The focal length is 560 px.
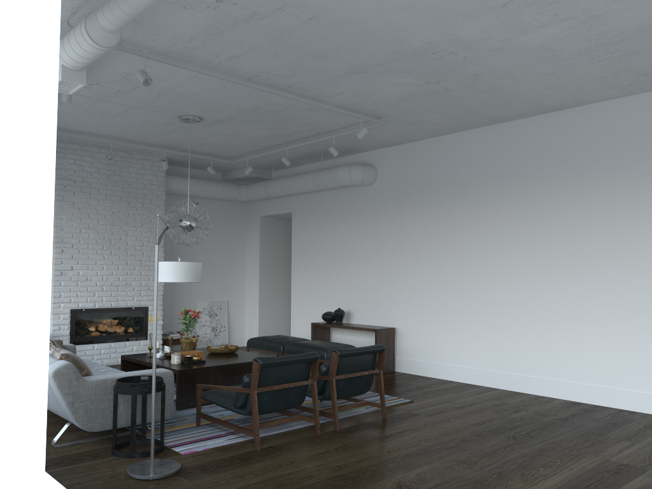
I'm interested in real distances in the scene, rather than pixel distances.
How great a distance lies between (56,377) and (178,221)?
8.73 feet

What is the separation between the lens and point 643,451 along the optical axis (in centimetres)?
437

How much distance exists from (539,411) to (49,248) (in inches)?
197

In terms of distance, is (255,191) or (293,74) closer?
(293,74)

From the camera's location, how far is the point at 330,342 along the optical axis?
23.9 ft

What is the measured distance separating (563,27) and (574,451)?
3239 mm

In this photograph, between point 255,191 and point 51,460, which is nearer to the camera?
point 51,460

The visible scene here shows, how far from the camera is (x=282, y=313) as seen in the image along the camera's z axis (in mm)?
10802

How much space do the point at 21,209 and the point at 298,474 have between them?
258cm

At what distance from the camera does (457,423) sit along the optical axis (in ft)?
16.9

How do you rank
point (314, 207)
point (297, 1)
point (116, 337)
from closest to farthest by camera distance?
point (297, 1) < point (116, 337) < point (314, 207)

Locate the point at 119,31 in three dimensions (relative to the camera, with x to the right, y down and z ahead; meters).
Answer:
(-1.27, -1.31, 3.48)

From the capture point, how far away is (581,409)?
5.73 meters

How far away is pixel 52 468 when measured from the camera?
3.89 metres

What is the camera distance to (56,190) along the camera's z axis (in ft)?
25.9

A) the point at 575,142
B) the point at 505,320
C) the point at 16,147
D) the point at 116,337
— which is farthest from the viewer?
the point at 116,337

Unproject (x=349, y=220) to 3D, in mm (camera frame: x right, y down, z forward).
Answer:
(371, -371, 8773)

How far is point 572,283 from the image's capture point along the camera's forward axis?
244 inches

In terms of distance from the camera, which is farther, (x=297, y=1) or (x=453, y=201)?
(x=453, y=201)

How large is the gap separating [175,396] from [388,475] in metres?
3.13

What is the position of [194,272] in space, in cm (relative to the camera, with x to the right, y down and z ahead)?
(-129, 28, 553)

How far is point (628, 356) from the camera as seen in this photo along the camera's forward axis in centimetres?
575

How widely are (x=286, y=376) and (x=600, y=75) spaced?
3.98m
